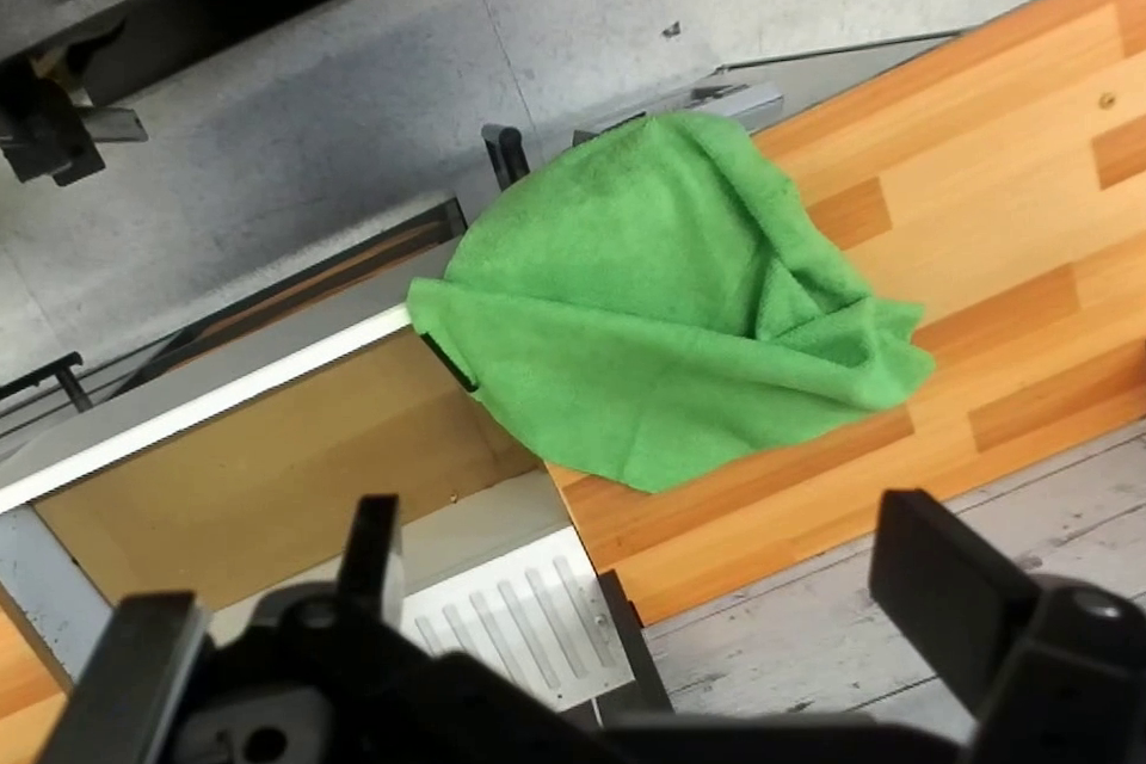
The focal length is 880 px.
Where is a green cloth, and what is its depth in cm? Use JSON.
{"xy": [661, 326], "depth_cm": 43.1}
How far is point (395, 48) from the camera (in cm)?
94.9
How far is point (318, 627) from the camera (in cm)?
11.1
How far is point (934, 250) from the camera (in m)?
0.455
